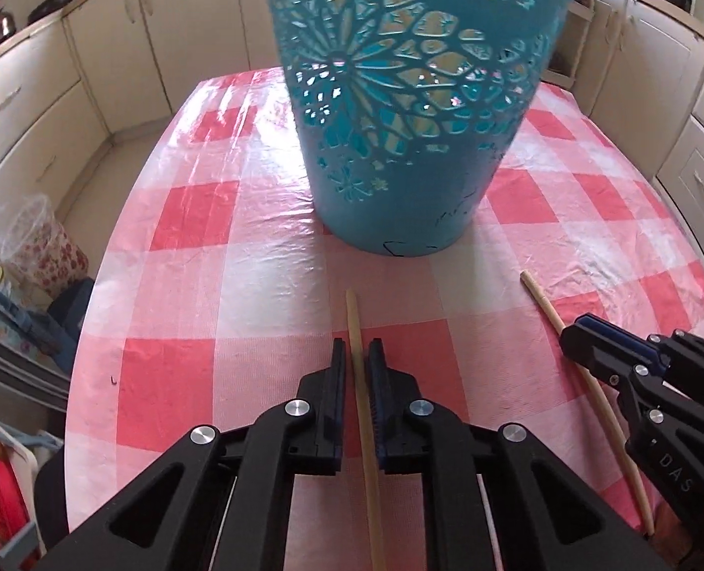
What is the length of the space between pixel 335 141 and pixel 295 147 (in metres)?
0.118

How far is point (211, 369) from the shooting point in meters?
0.126

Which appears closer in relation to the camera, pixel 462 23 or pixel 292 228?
pixel 462 23

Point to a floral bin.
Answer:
(42,252)

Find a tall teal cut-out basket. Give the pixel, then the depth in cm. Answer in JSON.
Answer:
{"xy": [414, 98], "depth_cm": 7.9}

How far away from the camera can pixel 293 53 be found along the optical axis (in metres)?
0.083

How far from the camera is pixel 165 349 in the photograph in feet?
0.421

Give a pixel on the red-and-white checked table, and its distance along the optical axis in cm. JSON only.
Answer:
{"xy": [206, 267], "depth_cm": 15.4}

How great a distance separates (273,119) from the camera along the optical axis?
0.756 feet

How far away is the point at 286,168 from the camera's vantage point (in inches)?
7.73

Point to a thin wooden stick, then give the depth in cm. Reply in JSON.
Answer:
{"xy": [355, 316], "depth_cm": 14.3}

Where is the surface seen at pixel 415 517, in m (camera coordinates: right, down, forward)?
(0.025, 0.094, 0.095)

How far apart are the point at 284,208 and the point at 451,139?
0.113m

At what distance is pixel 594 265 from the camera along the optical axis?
15.9 centimetres

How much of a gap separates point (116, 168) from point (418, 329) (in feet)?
4.466

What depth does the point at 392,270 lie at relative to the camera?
15.7cm

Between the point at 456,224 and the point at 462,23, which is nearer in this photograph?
the point at 462,23

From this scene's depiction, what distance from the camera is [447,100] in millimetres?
77

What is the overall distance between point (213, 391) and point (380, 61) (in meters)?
0.141

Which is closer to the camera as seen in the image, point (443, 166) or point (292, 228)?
point (443, 166)

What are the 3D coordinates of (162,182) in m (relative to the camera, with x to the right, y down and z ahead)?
(-0.142, -0.075, 0.187)
